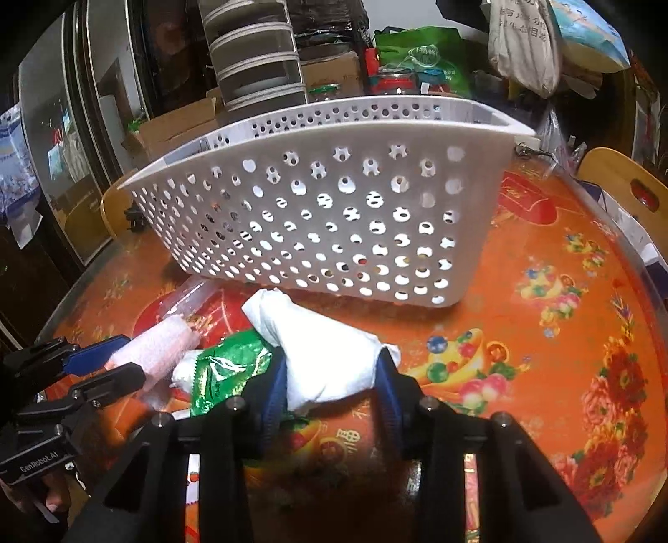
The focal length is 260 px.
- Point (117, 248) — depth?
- 387 millimetres.
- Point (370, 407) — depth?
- 132 millimetres.
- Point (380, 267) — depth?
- 141 millimetres.
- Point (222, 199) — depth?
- 131 millimetres.
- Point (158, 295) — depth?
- 241 millimetres.
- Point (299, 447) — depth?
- 121 millimetres.
